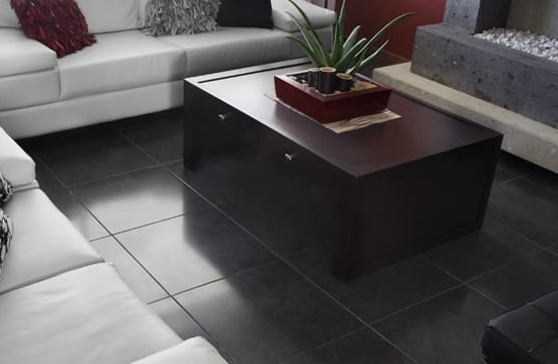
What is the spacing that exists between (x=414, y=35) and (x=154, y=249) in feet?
9.46

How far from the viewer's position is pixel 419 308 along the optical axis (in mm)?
2676

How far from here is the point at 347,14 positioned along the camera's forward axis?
5.75 metres

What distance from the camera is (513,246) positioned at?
314 centimetres

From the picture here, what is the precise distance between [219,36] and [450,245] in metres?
2.02

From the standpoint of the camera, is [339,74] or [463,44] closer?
[339,74]

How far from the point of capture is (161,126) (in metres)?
4.12

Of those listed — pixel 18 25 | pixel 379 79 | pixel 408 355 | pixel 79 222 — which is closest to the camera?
pixel 408 355

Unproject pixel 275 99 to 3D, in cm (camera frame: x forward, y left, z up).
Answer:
(332, 2, 38)

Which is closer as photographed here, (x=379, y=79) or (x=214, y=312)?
(x=214, y=312)

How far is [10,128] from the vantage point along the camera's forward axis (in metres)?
3.59

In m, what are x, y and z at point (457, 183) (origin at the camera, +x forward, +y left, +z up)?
(2.99, -0.74, -0.01)

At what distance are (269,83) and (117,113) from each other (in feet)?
3.13

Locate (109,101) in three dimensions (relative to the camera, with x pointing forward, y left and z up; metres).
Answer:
(3.89, 0.94, 0.45)

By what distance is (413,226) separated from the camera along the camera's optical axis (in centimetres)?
292

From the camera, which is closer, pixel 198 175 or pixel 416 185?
pixel 416 185

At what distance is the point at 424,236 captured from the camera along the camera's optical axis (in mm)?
2994

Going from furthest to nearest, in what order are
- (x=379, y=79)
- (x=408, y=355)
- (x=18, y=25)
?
(x=379, y=79) → (x=18, y=25) → (x=408, y=355)

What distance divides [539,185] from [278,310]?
1.80m

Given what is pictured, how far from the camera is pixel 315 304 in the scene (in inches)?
104

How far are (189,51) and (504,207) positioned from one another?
194cm

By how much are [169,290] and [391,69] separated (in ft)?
8.77

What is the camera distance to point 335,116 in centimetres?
310
